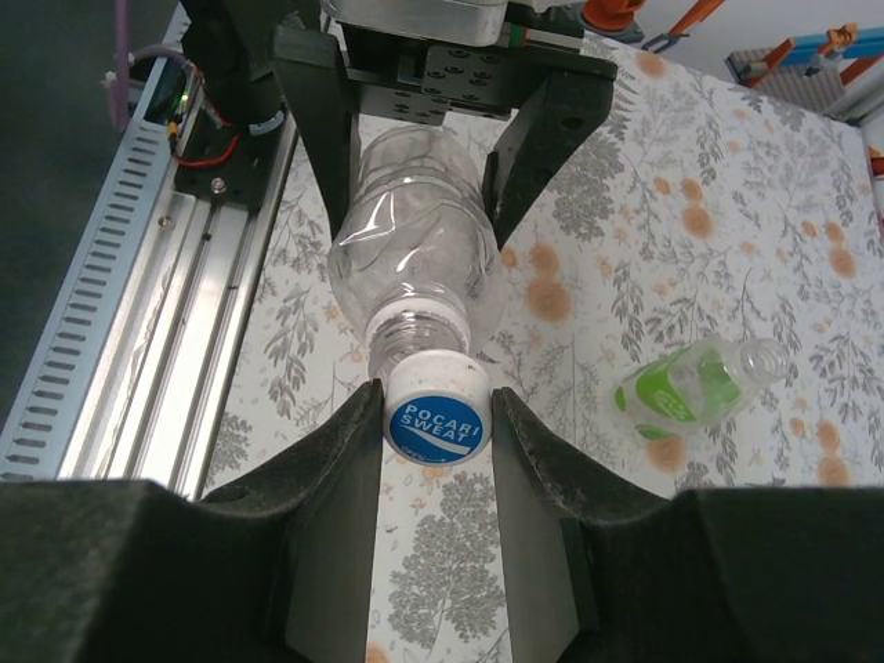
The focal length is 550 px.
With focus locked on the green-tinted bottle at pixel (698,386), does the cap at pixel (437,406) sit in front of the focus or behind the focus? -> In front of the focus
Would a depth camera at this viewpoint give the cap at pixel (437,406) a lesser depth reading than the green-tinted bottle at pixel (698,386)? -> Yes
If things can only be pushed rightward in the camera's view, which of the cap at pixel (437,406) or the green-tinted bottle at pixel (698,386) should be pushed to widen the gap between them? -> The green-tinted bottle
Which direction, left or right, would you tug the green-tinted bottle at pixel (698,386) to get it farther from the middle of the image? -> Right
